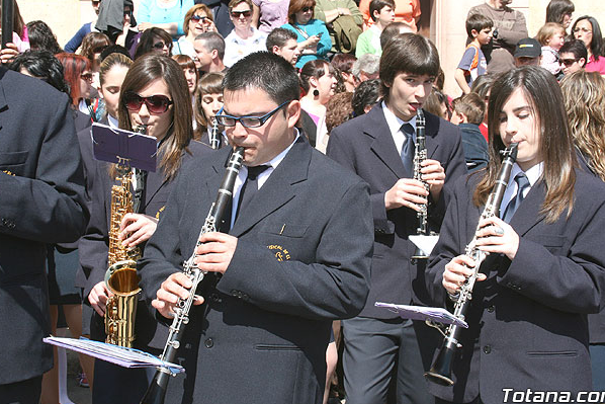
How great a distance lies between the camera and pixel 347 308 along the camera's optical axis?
3.14 m

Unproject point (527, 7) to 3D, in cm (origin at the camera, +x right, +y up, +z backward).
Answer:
(335, 289, -1277)

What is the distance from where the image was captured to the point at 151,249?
3.40 m

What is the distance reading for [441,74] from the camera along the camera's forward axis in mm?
8266

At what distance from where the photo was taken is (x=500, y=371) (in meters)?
3.42

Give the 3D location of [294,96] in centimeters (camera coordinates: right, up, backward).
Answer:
(-3, 41, -334)

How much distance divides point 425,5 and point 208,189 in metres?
10.9

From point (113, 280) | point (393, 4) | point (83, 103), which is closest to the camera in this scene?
point (113, 280)

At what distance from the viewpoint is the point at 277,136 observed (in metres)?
3.26

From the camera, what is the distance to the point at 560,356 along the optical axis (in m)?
3.38

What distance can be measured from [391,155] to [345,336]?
3.48ft

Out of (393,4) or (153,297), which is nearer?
(153,297)

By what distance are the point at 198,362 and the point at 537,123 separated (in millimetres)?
1679

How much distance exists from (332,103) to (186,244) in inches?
150

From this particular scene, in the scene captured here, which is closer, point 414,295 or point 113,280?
point 113,280

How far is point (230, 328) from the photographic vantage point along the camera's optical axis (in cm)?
311

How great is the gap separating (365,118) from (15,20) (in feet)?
14.4

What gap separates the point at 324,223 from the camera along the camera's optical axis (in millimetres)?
3170

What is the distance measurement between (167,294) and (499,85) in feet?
5.45

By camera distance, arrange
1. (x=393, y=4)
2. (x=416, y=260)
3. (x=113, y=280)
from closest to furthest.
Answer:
(x=113, y=280) → (x=416, y=260) → (x=393, y=4)

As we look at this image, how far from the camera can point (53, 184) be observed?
3.31 metres

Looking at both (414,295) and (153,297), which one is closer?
(153,297)

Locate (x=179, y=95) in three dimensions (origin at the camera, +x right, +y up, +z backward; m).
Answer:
(-0.62, 0.54, -4.36)
